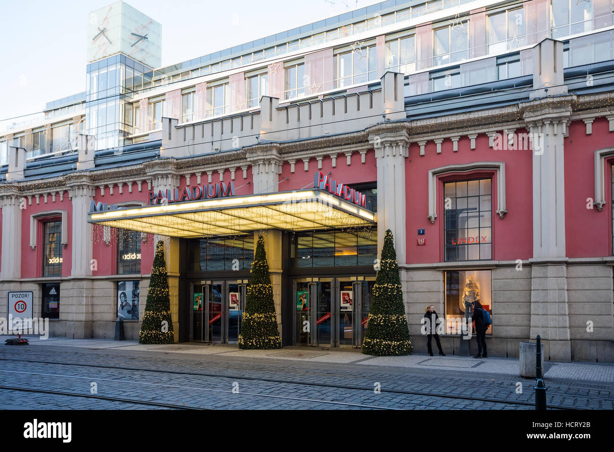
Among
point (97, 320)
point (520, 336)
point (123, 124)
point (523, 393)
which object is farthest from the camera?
point (123, 124)

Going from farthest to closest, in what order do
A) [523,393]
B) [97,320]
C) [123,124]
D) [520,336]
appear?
[123,124], [97,320], [520,336], [523,393]

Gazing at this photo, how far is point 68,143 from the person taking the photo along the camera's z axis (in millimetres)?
53375

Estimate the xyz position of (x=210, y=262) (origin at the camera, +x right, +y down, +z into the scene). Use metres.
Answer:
(-4.48, 1.68, 25.22)

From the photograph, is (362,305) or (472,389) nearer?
(472,389)

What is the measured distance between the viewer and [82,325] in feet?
89.6

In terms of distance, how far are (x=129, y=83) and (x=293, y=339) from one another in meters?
37.9

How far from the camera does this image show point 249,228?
894 inches

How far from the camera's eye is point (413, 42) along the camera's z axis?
38344mm

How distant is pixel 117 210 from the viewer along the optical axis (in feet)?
65.4

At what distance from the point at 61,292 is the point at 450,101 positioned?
2145 centimetres

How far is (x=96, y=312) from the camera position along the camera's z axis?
2758cm

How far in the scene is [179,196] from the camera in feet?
82.2

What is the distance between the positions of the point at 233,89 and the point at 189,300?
24.7 metres

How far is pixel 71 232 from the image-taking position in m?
28.6

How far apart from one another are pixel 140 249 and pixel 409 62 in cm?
2296

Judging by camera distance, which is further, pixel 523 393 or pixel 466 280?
pixel 466 280

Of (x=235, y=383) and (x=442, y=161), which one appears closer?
(x=235, y=383)

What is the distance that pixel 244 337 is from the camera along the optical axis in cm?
2170

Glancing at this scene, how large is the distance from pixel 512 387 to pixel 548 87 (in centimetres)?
1099

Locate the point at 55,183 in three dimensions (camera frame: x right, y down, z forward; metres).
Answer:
(-13.49, -2.27, 29.16)

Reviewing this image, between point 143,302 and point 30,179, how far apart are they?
1069 centimetres

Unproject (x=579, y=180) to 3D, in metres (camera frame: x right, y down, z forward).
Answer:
(9.03, -1.49, 18.00)
